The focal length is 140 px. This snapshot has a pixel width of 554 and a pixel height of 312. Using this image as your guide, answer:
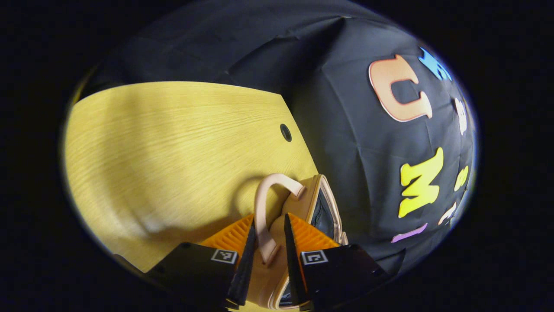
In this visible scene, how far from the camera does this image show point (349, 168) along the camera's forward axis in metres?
0.434

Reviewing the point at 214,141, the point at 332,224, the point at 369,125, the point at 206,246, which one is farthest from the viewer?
the point at 369,125

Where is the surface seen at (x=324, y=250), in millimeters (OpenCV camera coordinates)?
(31, 67, 65)

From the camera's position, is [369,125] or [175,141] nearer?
[175,141]

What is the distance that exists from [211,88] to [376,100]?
1.434 ft

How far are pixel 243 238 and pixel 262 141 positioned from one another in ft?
0.562

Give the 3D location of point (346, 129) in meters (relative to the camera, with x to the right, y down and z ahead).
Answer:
(0.220, -0.101, 0.384)

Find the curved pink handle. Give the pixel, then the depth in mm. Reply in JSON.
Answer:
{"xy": [261, 212], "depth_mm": 125}

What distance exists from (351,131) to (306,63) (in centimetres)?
28.3

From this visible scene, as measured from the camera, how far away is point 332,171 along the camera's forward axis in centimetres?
46.4

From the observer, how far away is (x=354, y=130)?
0.374 meters

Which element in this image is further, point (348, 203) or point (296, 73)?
point (348, 203)

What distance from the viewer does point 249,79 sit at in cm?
40.0

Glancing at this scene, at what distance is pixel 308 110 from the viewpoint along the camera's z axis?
1.327 ft

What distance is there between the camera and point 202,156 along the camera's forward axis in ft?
0.402

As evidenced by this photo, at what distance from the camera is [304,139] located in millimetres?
457

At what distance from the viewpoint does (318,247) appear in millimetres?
76

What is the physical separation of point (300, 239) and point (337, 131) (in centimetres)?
39.2
